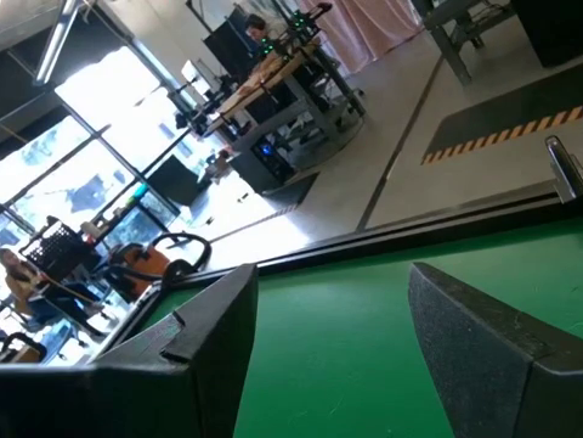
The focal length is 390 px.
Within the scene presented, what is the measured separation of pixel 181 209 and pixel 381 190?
233.0cm

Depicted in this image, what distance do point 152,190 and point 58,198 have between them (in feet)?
2.733

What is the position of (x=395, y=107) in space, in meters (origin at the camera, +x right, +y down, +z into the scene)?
(0.807, -0.861, 3.015)

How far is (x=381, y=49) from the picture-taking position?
3953mm

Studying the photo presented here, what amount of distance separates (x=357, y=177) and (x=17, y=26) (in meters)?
3.416

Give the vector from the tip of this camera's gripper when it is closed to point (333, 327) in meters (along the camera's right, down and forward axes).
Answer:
(0.027, 0.087, 0.271)

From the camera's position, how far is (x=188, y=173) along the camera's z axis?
4009 millimetres

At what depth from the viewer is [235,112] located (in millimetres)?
2910

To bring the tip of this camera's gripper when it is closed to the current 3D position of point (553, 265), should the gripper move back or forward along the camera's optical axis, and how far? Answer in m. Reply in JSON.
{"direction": "forward", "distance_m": 0.169}

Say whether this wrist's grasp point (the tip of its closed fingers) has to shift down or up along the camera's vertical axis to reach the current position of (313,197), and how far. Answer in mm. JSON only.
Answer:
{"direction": "up", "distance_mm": 162}

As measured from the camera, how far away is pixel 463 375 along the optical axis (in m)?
0.077

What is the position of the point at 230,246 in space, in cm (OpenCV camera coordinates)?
(-42.7, 19.1, 277.2)

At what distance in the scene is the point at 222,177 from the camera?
13.574 ft

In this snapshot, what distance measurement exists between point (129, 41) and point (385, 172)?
3.292 m

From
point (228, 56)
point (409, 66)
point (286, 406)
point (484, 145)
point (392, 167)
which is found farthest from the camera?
point (409, 66)

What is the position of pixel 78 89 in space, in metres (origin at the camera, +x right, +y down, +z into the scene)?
(-2.093, -1.273, 3.904)

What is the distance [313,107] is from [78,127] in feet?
8.163

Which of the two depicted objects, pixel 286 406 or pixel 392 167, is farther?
pixel 392 167

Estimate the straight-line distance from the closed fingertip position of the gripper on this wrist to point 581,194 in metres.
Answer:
0.250

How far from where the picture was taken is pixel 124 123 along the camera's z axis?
13.352 ft

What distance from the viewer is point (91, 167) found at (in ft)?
12.675

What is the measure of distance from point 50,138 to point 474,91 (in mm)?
3703

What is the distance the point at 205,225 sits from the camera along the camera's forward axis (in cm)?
332.0

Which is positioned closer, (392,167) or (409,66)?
(392,167)

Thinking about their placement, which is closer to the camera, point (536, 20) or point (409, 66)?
point (536, 20)

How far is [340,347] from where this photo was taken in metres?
0.353

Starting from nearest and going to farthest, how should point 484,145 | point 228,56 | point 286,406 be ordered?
1. point 286,406
2. point 484,145
3. point 228,56
